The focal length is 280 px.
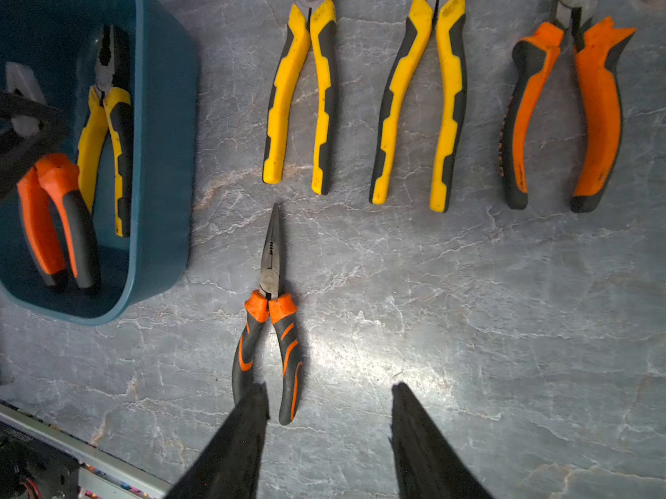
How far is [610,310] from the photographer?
17.6 centimetres

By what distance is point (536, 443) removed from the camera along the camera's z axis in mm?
192

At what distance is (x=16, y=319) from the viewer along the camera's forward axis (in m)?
0.327

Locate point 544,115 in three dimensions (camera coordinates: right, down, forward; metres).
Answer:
(0.132, -0.078, 0.177)

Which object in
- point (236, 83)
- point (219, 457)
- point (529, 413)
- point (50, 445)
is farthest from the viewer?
point (50, 445)

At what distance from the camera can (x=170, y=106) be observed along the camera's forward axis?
0.200m

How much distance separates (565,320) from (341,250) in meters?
0.150

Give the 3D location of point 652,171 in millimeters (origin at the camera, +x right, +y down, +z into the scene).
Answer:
(185, -42, 166)

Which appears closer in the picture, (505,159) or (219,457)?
(219,457)

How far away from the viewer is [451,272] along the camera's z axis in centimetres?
19.7

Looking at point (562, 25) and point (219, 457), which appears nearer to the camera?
point (219, 457)

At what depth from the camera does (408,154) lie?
0.198m

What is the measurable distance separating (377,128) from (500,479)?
24.4cm

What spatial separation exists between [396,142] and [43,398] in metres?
0.469

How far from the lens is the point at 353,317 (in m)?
0.218

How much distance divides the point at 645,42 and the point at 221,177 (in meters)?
0.291

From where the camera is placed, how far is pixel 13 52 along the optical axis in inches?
8.40

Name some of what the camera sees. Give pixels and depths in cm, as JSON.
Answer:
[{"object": "orange-handled pliers", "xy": [43, 220], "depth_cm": 20.8}, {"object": "dark teal storage box", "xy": [166, 173], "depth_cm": 20.5}]
